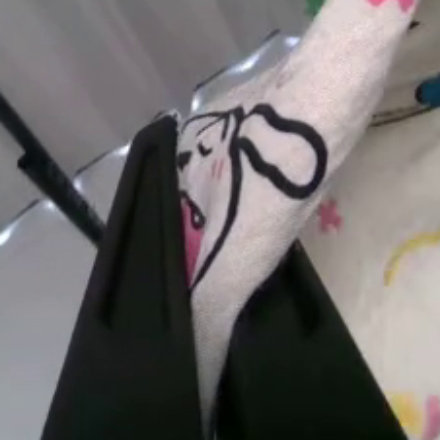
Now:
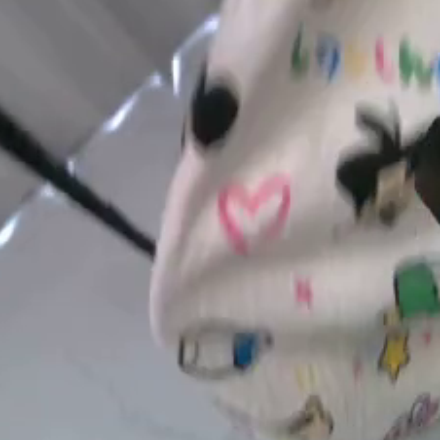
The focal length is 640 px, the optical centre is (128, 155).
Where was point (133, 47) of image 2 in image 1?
[158, 80]
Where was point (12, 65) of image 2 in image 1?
[39, 78]
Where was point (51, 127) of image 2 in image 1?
[68, 147]
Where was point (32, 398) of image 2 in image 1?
[1, 408]
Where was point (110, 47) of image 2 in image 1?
[136, 76]
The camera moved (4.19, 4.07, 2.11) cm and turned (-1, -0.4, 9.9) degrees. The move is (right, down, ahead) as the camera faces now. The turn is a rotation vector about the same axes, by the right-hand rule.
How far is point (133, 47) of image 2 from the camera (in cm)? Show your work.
Match in image 1: (158, 80)
Lens distortion: small
Without the rotation = (158, 80) rotated by (1, 0.4, -9.9) degrees = (148, 64)
Parallax in y = 64 - 47 = 17 px
Pixels from centre = 64 - 155 = -91 px
Depth = (focal length * move down - pixels from centre * move ahead) / parallax = (640 * 4.07 - (-91) * 2.11) / 17 = (2604.8 - (-192.01)) / 17 = 2796.81 / 17 = 164.5 cm
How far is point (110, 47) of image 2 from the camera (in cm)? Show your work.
Match in image 1: (136, 76)
Lens distortion: small
Without the rotation = (136, 76) rotated by (1, 0.4, -9.9) degrees = (126, 64)
Parallax in y = 64 - 47 = 17 px
Pixels from centre = 64 - 155 = -91 px
Depth = (focal length * move down - pixels from centre * move ahead) / parallax = (640 * 4.07 - (-91) * 2.11) / 17 = (2604.8 - (-192.01)) / 17 = 2796.81 / 17 = 164.5 cm
